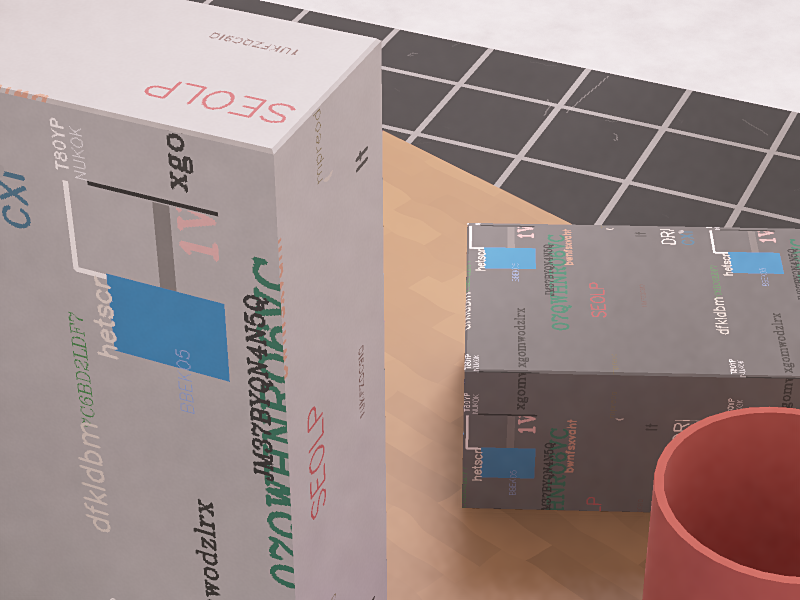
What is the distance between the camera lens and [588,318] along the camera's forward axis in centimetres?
72.4

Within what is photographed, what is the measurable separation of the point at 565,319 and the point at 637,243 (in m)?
0.061

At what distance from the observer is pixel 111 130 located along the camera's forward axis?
40.8 cm

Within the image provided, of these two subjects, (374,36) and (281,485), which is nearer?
(281,485)

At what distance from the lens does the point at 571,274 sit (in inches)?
29.45

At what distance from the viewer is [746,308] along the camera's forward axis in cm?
72.9

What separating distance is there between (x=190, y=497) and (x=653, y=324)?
0.300 meters

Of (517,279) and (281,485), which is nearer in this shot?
(281,485)

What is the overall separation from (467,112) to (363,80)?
1.847ft

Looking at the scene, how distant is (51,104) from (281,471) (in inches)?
3.95

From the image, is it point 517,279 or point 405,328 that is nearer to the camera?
point 517,279

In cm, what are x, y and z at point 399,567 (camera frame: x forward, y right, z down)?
(71.1, 0.0, 10.0)

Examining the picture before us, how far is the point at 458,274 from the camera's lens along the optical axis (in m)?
0.868

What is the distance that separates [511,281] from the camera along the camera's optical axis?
0.744 m

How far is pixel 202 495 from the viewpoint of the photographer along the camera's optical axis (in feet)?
1.508

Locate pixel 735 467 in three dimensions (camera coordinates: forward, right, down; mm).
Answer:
(645, 113, 57)

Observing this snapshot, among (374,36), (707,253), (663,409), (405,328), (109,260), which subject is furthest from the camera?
(374,36)

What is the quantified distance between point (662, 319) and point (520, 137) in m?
0.263

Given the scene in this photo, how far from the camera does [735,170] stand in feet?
3.087

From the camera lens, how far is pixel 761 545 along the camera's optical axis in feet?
2.189

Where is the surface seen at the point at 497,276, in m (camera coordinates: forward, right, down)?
(0.747, 0.038, -0.009)

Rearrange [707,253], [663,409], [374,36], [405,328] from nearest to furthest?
[663,409] < [707,253] < [405,328] < [374,36]

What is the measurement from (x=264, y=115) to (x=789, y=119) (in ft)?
2.044
